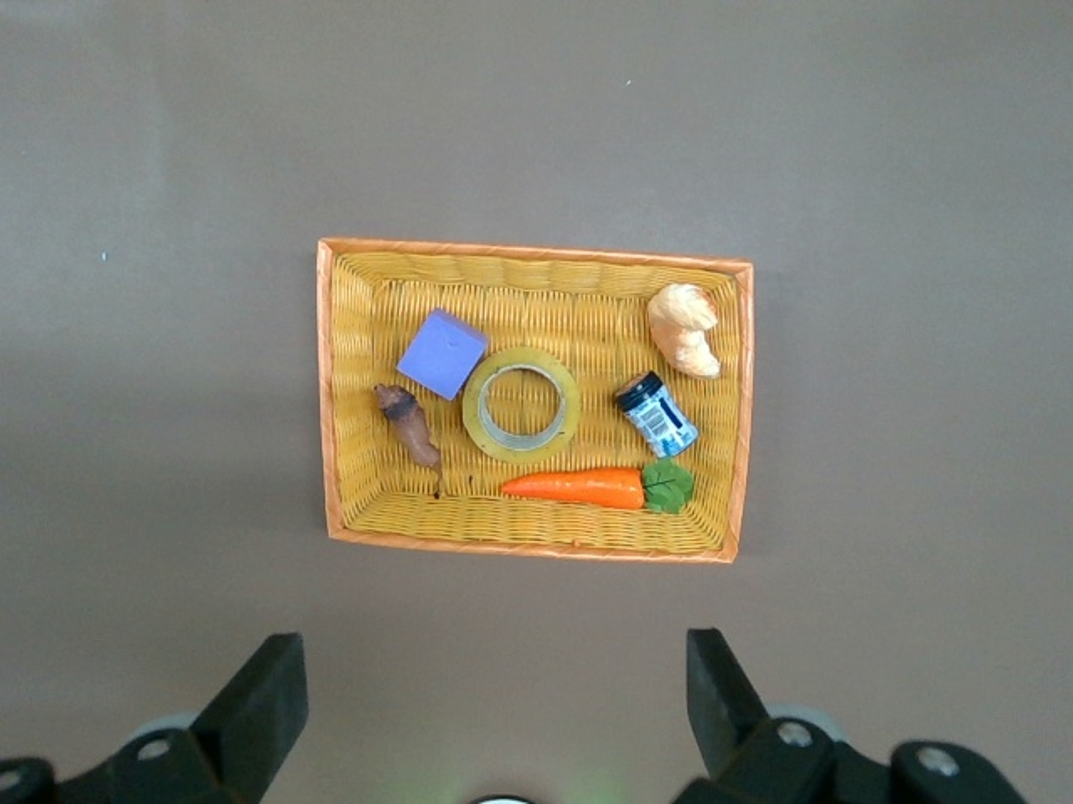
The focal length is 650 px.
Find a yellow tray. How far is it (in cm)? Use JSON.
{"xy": [336, 404], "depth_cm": 60.0}
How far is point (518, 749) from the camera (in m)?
0.714
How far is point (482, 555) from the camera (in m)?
0.684
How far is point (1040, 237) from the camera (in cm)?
63.1
